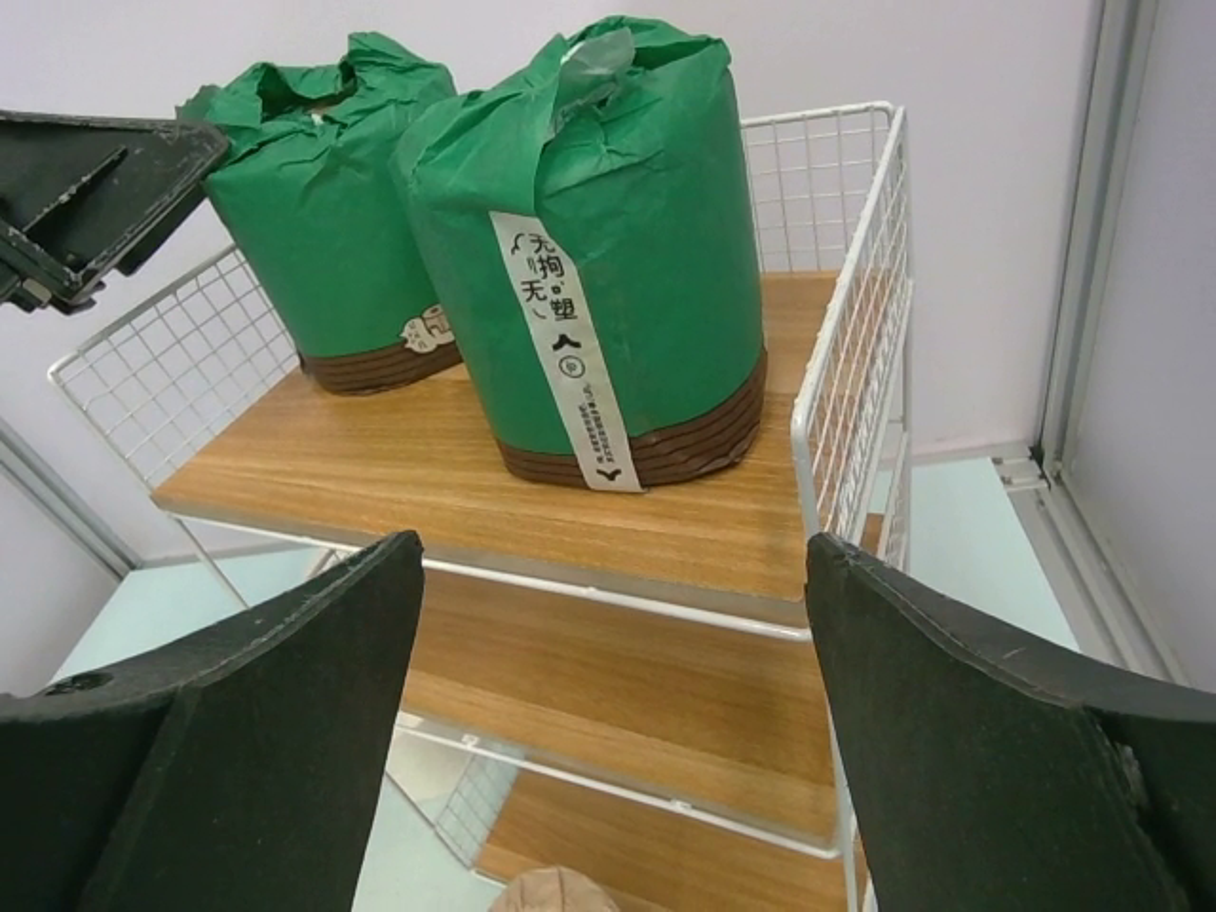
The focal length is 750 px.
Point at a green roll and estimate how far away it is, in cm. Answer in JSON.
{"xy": [301, 190], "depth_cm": 28.5}
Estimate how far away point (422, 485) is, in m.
0.29
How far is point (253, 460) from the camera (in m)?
0.33
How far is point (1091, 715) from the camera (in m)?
0.06
